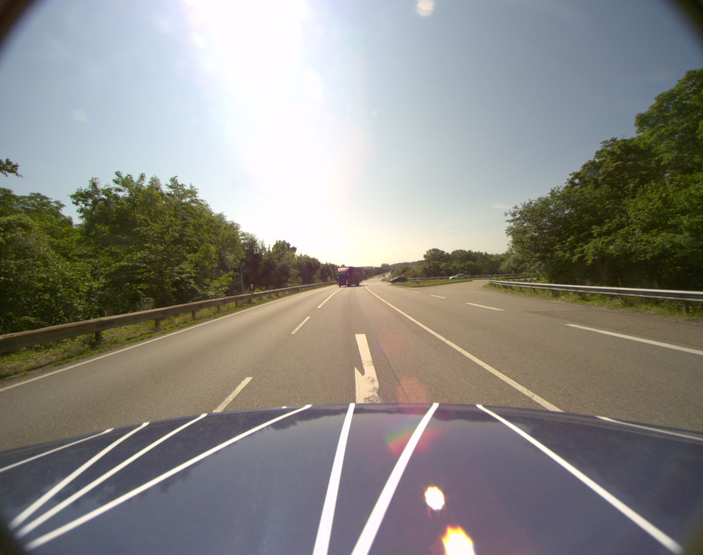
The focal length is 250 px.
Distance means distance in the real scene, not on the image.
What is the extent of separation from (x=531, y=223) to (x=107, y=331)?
29996 mm

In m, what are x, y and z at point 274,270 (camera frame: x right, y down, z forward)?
(-9.97, -1.29, 31.59)

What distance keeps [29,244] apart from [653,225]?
32.9m

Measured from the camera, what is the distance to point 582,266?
18919mm

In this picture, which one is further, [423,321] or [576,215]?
[576,215]

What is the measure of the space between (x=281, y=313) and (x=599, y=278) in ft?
77.4

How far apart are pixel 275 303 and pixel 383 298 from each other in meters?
7.70

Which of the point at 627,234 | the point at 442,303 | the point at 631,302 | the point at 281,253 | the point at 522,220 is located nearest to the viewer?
the point at 631,302

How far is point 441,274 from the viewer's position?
76565mm

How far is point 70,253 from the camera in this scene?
11650 mm

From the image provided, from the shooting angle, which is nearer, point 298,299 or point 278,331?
point 278,331

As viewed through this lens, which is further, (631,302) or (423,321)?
(631,302)

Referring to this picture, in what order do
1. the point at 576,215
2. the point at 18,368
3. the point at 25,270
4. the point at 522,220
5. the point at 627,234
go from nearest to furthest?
the point at 18,368 → the point at 25,270 → the point at 627,234 → the point at 576,215 → the point at 522,220

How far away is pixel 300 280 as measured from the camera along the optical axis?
47.8m

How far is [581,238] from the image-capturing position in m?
19.6

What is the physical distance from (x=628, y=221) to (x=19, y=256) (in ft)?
107

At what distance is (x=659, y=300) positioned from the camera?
7.99 metres

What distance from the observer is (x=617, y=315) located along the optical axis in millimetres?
8608

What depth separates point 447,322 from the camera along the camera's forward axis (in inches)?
334

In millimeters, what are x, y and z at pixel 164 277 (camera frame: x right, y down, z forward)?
(-11153, -155, 14623)

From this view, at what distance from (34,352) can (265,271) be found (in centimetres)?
2994

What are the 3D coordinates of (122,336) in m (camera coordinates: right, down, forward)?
(-6.88, 1.67, 7.36)

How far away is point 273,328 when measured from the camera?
8.49 metres
